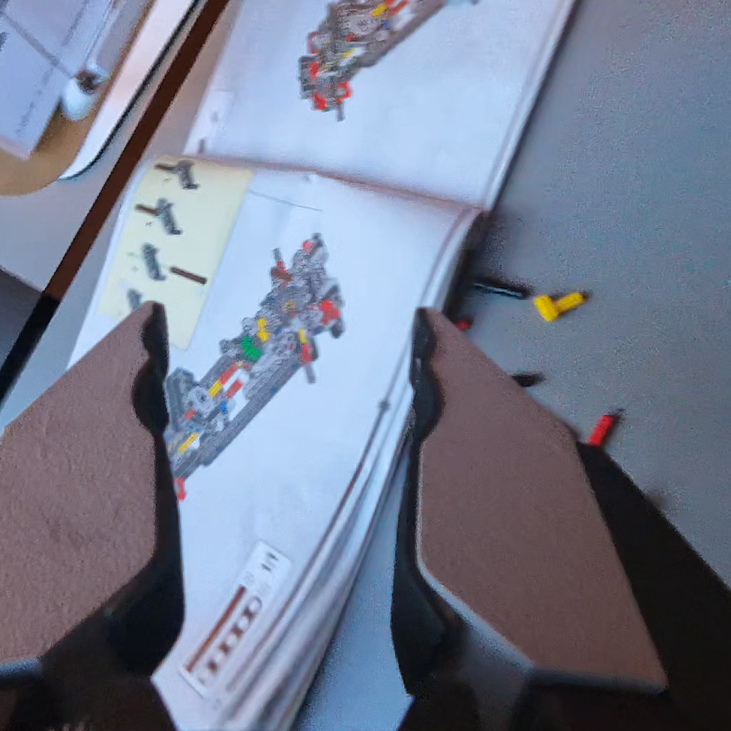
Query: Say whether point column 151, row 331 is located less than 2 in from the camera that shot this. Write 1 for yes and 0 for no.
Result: 0
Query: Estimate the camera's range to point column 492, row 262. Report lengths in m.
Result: 0.283
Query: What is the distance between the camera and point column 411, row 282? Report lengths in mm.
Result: 270
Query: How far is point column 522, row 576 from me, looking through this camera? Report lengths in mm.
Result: 74
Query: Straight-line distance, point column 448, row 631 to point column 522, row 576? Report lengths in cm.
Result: 1.1
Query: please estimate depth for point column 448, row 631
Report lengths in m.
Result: 0.070
